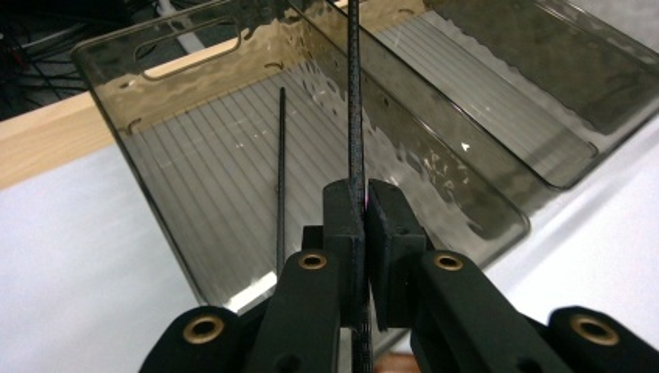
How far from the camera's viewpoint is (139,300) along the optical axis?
216 mm

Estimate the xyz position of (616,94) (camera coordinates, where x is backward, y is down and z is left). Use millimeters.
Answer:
(-271, -75, -233)

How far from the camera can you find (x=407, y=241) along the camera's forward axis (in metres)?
0.077

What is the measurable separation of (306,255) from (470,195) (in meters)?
0.156

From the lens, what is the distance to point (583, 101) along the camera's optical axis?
11.70 inches

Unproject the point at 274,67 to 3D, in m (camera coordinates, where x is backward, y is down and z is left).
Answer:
(-0.326, -0.115, 0.054)

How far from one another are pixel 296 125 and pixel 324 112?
0.028m

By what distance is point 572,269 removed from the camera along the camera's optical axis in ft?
0.804

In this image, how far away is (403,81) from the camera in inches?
9.20

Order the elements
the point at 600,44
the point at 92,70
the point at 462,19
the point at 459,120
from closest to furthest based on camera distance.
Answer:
1. the point at 459,120
2. the point at 92,70
3. the point at 600,44
4. the point at 462,19

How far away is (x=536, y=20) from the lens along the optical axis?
0.965 ft

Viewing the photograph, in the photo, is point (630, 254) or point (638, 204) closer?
point (630, 254)

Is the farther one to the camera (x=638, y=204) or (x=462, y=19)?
(x=462, y=19)

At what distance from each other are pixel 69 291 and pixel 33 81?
1.384 metres

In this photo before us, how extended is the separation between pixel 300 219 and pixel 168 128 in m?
0.142

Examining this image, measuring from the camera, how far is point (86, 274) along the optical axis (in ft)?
0.731

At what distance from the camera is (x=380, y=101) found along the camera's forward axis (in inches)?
9.03
